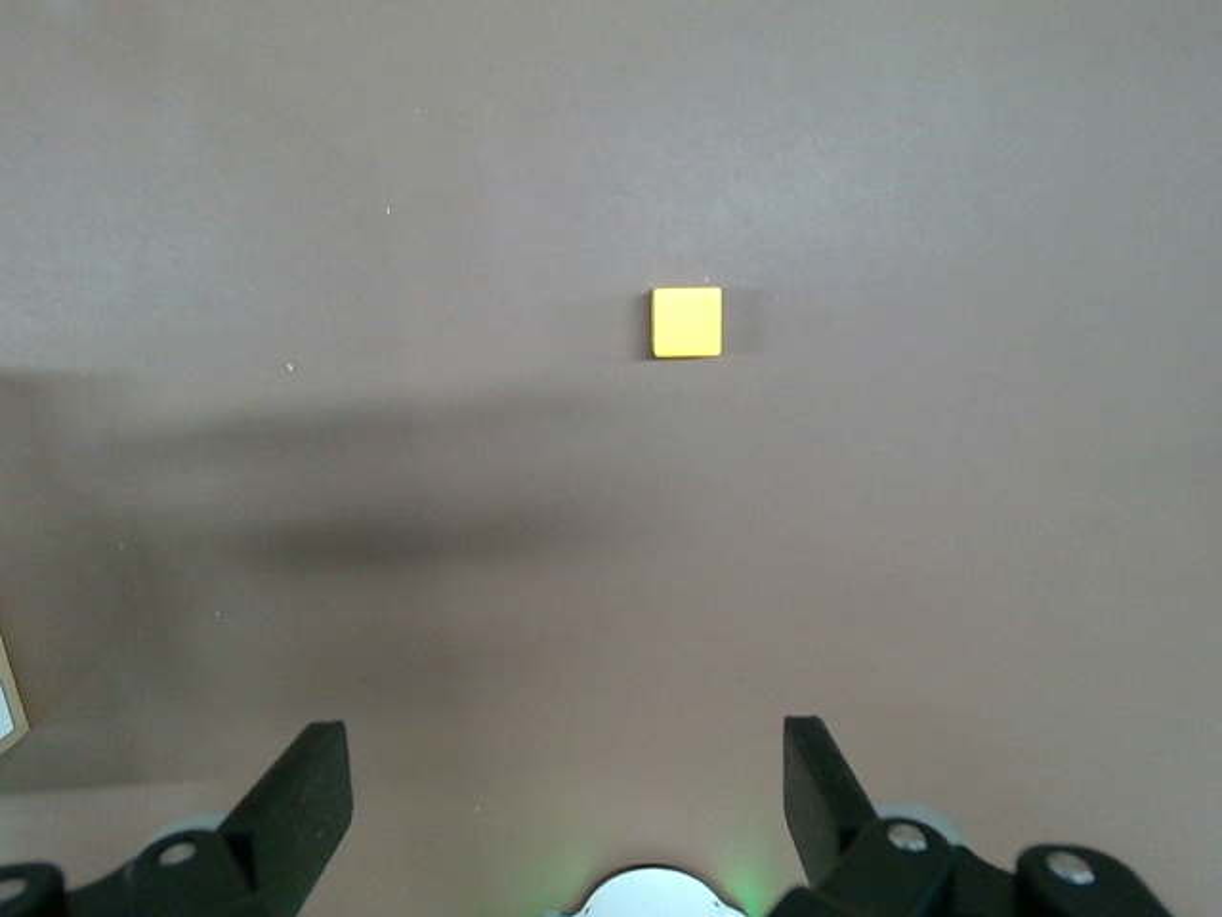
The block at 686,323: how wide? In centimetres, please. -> It's about 5.6 centimetres across.
